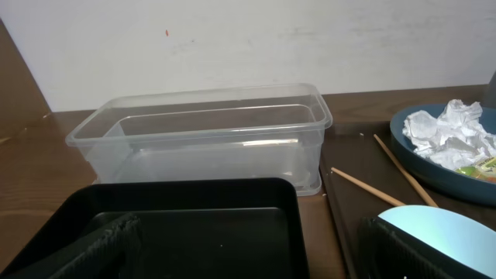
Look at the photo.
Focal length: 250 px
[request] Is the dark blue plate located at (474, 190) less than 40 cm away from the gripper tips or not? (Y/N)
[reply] Y
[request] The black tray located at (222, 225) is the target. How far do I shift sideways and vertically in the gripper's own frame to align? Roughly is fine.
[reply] 3 cm left, then 15 cm down
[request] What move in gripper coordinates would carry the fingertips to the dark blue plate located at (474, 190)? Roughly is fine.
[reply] 25 cm right, then 10 cm down, then 15 cm forward
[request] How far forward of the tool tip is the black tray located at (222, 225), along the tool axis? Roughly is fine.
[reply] about 15 cm
